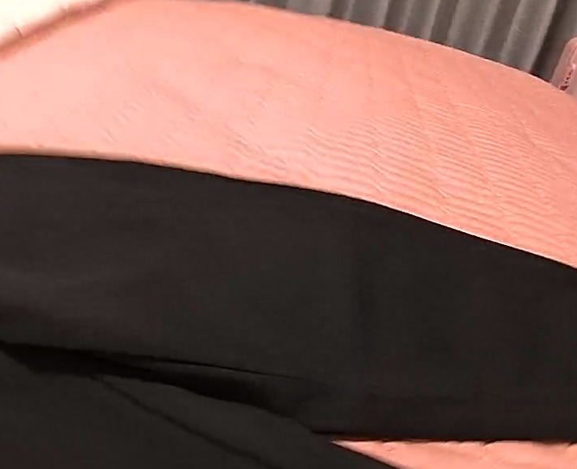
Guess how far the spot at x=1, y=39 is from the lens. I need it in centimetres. 59.2 centimetres
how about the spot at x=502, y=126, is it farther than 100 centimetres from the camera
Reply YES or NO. NO
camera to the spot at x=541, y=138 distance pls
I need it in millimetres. 633 millimetres
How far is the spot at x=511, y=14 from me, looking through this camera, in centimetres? 149.8 centimetres
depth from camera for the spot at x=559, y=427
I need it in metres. 0.227 metres
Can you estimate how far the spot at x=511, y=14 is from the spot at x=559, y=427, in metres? 1.670 metres
